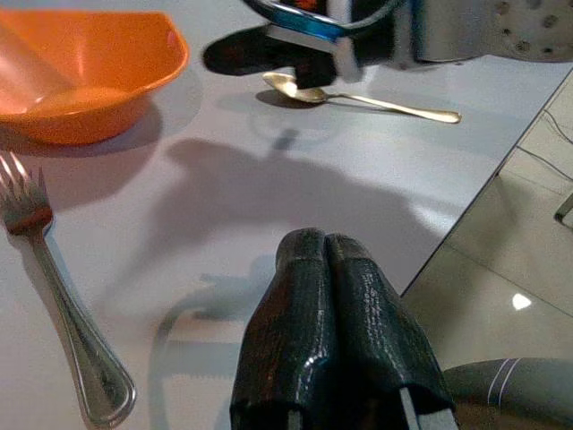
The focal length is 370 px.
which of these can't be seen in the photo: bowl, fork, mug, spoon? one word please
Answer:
mug
How far away does the spot at pixel (81,320) sit from the point where this was shot?
Answer:
174 millimeters
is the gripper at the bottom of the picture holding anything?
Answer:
no, its fingers look closed and empty
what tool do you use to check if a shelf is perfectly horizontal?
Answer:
a spirit level
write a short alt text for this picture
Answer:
a robot gripper reaches over a pale table with an orange bowl, a fork and a spoon on it.
What is the depth value of the gold spoon at (358,98)?
Answer:
350 millimeters
Quick one: the spot at pixel (454,191) nearer the lens than the fork handle at (81,359)?
Answer:
No
